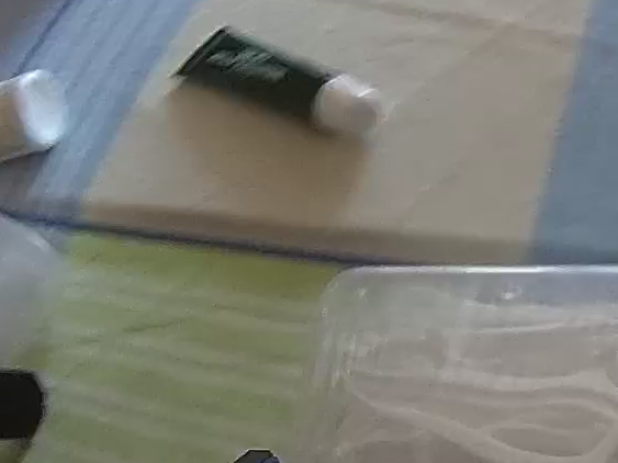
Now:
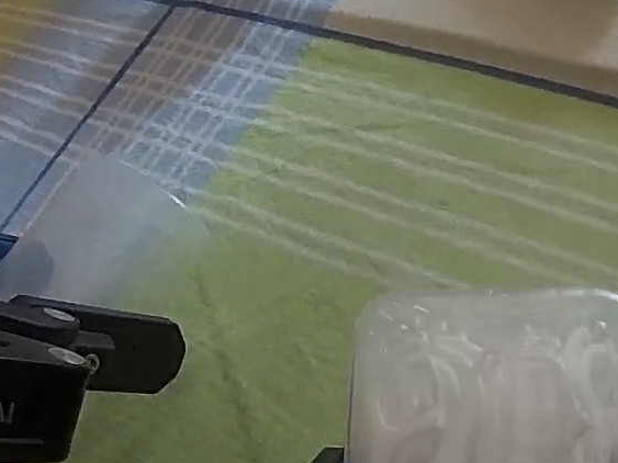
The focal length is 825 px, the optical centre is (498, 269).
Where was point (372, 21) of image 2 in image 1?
[123, 207]
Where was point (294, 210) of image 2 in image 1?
[73, 433]
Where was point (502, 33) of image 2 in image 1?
[249, 203]
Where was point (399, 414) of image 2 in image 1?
out of view
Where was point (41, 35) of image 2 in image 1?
out of view
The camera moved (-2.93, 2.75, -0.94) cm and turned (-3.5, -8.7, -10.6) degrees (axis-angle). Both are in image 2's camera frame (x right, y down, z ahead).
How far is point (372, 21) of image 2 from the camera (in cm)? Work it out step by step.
In image 1: (123, 207)
Lens distortion: too large to triangulate
Depth ≈ 24.1 cm
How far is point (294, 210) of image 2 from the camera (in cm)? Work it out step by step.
In image 1: (73, 433)
Lens distortion: too large to triangulate
Depth ≈ 21.1 cm
